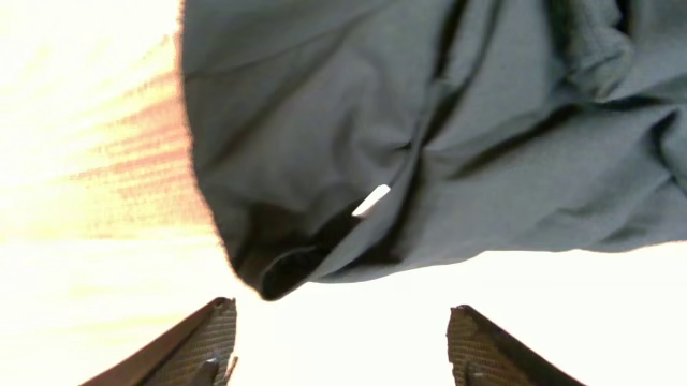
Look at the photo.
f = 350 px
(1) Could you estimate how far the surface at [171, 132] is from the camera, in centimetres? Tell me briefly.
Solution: The depth of the surface at [171, 132] is 21.1 cm.
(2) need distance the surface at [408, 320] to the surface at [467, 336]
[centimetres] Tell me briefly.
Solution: The surface at [467, 336] lies at a distance from the surface at [408, 320] of about 22.2 cm.
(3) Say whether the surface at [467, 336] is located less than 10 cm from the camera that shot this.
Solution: Yes.
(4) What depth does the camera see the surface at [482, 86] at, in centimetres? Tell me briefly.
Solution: From where the picture was taken, the surface at [482, 86] is about 21.4 cm away.
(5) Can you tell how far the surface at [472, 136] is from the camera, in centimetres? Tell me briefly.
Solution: Looking through the camera, the surface at [472, 136] is about 22.7 cm away.
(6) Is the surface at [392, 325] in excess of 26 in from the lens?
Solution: No.
